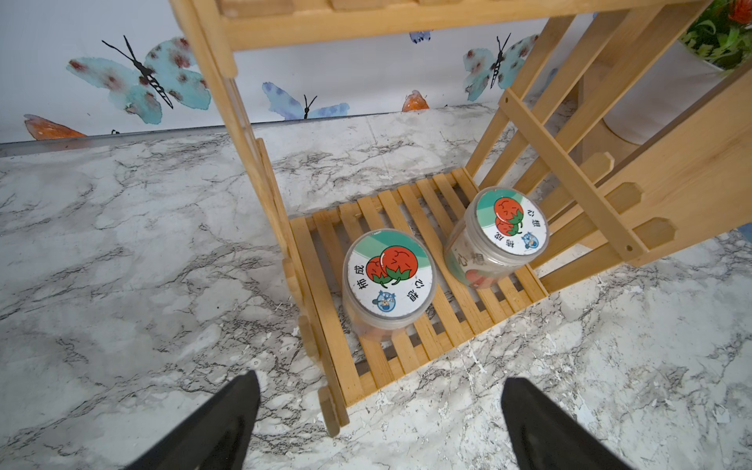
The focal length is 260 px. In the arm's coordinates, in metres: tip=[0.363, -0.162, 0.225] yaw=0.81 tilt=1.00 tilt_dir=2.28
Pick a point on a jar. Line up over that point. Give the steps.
Jar: pixel (390, 279)
Spot straight below the gripper: (351, 397)
Offset right in the picture ≈ 0.024 m
Offset up in the picture ≈ 0.081 m
Picture right, in the arm's axes = (cos(yaw), sin(yaw)) = (cos(0.81), sin(0.81)) = (0.689, 0.724)
Picture up, in the arm's axes = (-sin(yaw), cos(yaw)) = (-0.724, 0.689)
Move = offset right × picture right + offset up × picture up = 0.024 × (0.689, 0.724) + 0.081 × (-0.724, 0.689) = (-0.042, 0.073) m
Goal = tip + move = (0.363, -0.162) + (-0.042, 0.073) = (0.321, -0.089) m
Distance to move = √((-0.042)² + 0.073²) = 0.084 m
Lined up to begin with (within 0.02 m)? 0.084 ≥ 0.02, so no
